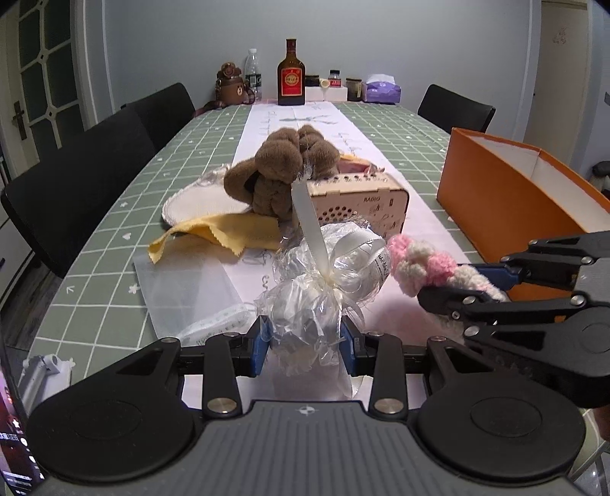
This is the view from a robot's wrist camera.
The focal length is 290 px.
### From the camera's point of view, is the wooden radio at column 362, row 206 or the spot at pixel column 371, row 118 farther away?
spot at pixel column 371, row 118

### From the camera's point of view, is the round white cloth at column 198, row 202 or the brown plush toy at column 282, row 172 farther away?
round white cloth

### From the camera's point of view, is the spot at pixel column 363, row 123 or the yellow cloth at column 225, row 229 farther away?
spot at pixel column 363, row 123

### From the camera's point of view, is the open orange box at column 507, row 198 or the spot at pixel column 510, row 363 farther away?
open orange box at column 507, row 198

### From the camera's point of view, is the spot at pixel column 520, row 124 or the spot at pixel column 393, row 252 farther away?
spot at pixel column 520, row 124

